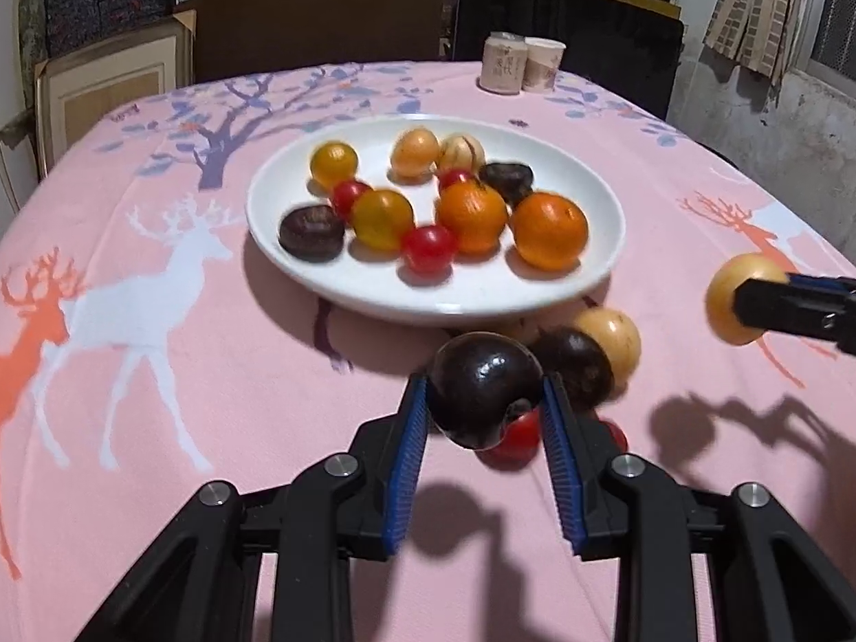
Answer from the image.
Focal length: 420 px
Q1. Would it be incorrect to say the dark plum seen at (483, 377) sits farther from the lens than the paper cup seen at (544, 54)?
A1. yes

Q2. In a camera frame with z pointing forward, is the z-offset from the paper cup to the dark plum negative or positive?
A2. negative

Q3. If a waterline drawn on the image rose steadily from its bottom edge, which of the paper cup or the dark plum would it reach first?
A3. the dark plum

